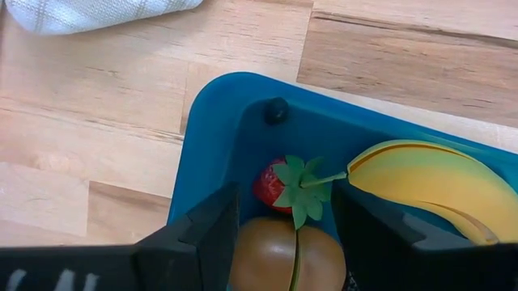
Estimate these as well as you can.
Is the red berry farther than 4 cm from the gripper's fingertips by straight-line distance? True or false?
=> False
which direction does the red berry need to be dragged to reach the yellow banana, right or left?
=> right
